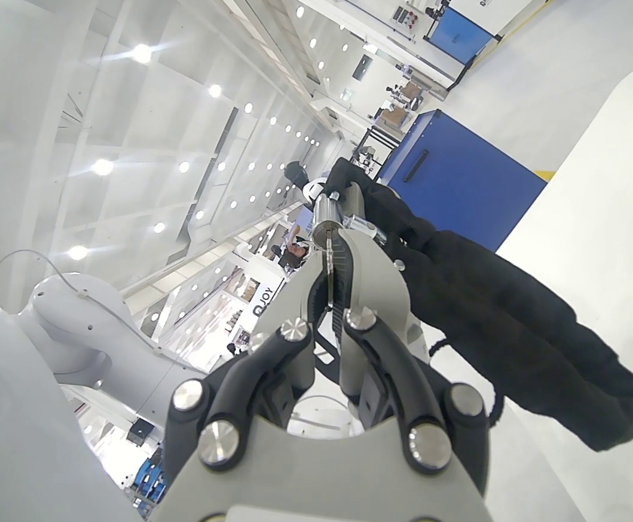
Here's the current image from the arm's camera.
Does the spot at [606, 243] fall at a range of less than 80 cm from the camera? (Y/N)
Y

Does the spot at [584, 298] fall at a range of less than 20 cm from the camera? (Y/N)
N

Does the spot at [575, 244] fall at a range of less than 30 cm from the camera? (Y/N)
N

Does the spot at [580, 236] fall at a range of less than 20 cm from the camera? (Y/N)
N

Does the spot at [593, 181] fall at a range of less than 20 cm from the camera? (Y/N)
N

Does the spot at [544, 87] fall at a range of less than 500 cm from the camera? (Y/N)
Y

